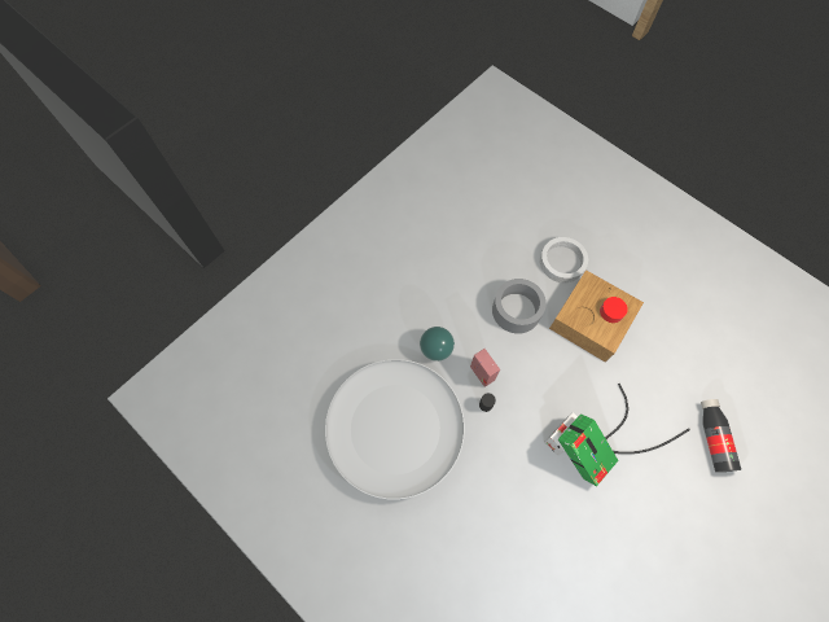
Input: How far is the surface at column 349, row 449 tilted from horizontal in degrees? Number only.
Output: 12
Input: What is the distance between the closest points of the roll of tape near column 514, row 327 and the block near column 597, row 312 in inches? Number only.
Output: 0.9
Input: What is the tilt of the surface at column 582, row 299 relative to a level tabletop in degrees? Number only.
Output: 1
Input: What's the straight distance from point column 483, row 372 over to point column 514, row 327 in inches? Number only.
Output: 4.9
